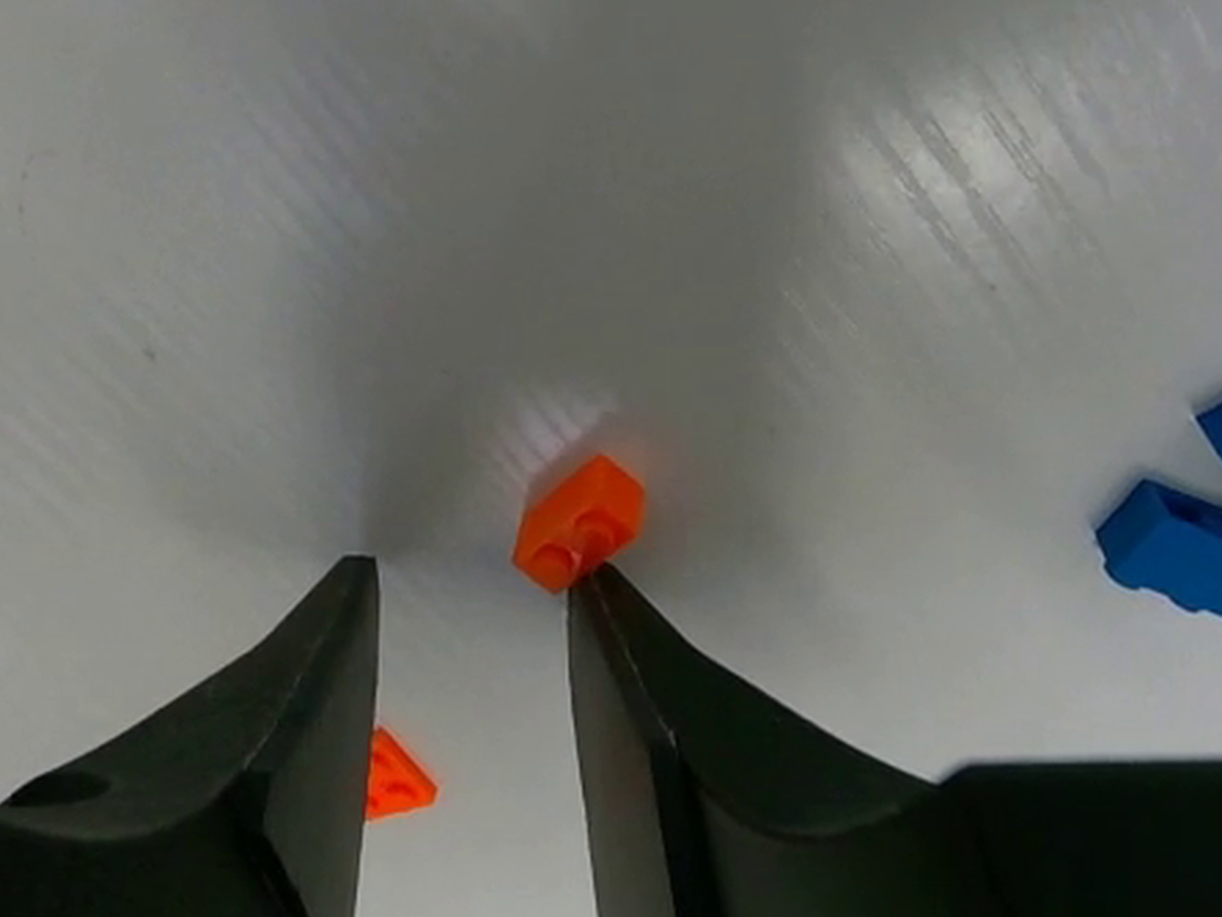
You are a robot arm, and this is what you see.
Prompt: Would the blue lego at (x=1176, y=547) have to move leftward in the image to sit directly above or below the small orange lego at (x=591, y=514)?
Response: Yes.

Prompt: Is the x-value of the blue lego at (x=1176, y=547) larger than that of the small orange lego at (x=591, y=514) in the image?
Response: Yes.

